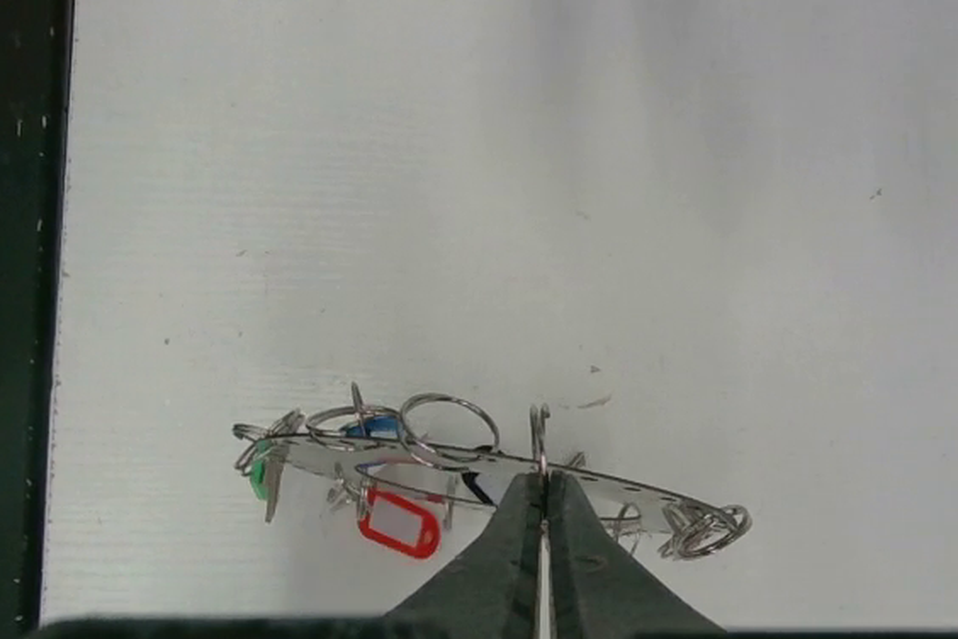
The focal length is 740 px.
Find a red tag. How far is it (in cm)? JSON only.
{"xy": [403, 519], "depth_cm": 32.4}
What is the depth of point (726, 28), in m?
0.40
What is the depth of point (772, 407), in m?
0.39
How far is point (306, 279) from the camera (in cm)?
32.6
